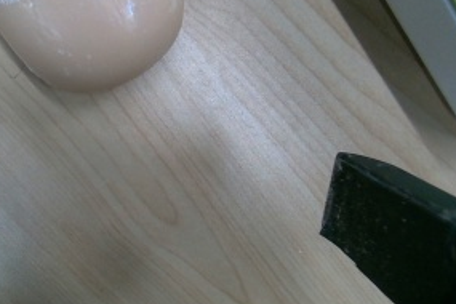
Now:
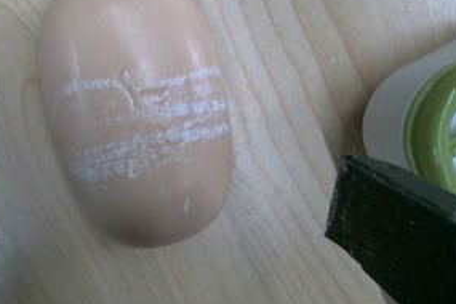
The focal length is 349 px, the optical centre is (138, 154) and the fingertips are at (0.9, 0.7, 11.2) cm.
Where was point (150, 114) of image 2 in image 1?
out of view
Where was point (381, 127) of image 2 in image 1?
out of view
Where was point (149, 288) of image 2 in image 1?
[132, 152]
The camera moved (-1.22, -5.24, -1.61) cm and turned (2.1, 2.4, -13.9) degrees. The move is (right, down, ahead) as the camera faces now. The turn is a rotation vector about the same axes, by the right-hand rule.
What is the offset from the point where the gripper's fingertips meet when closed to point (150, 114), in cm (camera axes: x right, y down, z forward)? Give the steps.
In image 1: out of view, so can't triangulate
Depth by eye ≈ 10.3 cm
Right of the camera = (x - centre x) * depth / focal length = (150 - 138) * 10.3 / 349 = 0.4 cm
Down from the camera = (y - centre y) * depth / focal length = (114 - 154) * 10.3 / 349 = -1.2 cm
From the fingertips = (right, down, depth) - fingertips = (0.4, -1.2, 10.3) - (0.9, 0.7, 11.2) = (-0.5, -1.9, -0.9) cm
Between the fingers? no
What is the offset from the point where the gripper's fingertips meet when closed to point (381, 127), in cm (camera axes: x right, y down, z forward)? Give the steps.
In image 1: out of view, so can't triangulate
Depth by eye ≈ 12.2 cm
Right of the camera = (x - centre x) * depth / focal length = (381 - 138) * 12.2 / 349 = 8.5 cm
Down from the camera = (y - centre y) * depth / focal length = (127 - 154) * 12.2 / 349 = -0.9 cm
From the fingertips = (right, down, depth) - fingertips = (8.5, -0.9, 12.2) - (0.9, 0.7, 11.2) = (7.6, -1.6, 1.0) cm
Between the fingers? no
